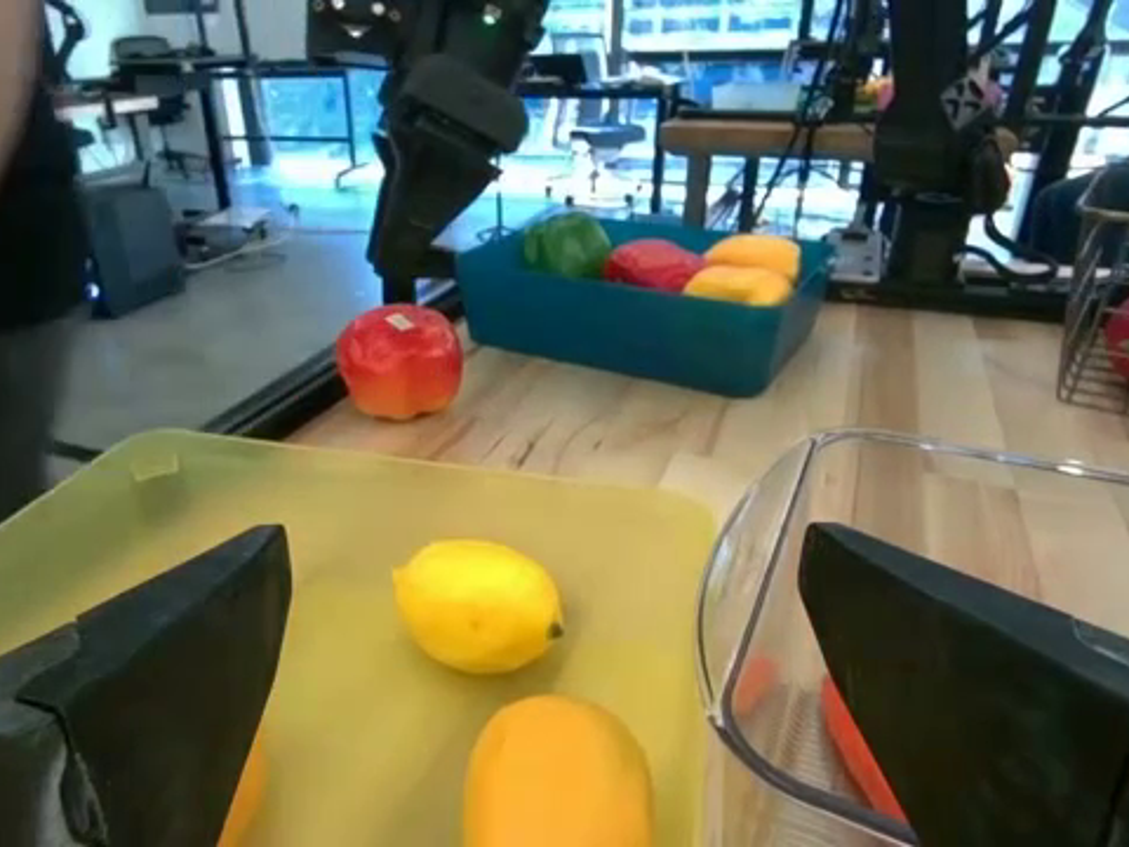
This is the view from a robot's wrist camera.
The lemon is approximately 2.4 inches in width.
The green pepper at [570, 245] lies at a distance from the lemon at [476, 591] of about 15.6 inches.
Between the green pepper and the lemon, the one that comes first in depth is the lemon.
